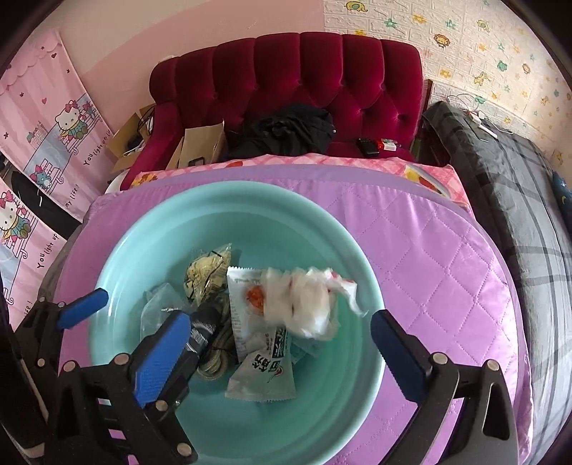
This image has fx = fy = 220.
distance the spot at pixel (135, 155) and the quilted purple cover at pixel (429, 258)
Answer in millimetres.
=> approx 1185 mm
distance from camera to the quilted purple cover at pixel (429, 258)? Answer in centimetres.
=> 23.0 cm.
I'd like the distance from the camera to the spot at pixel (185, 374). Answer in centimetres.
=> 11.1 cm or so.
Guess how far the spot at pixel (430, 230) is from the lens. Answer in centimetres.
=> Close to 24.5 cm.
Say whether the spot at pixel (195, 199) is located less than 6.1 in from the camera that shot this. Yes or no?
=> No.
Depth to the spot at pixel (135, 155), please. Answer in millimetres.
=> 836 mm from the camera.
